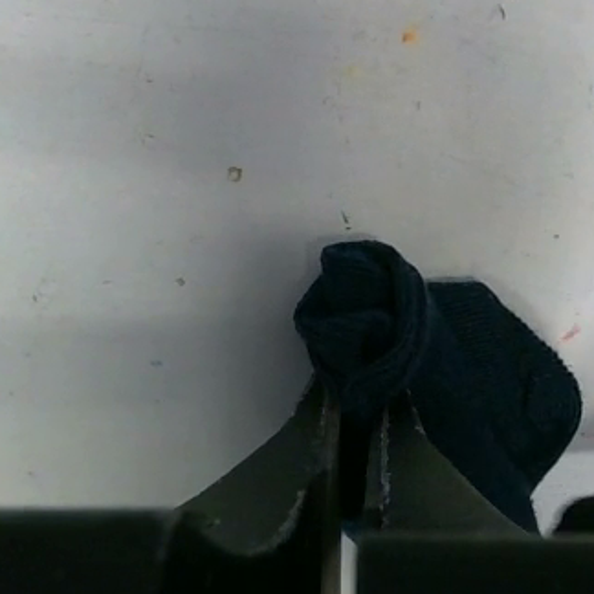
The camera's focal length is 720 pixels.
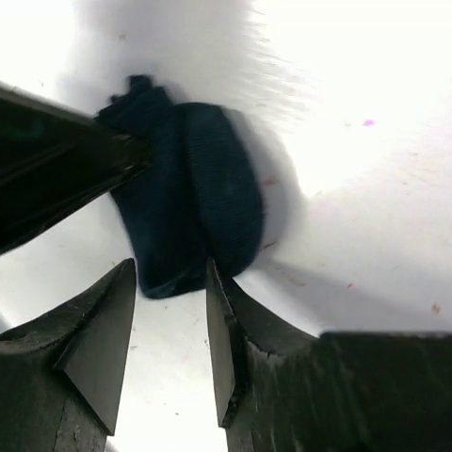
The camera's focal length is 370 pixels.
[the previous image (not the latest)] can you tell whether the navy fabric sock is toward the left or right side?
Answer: Right.
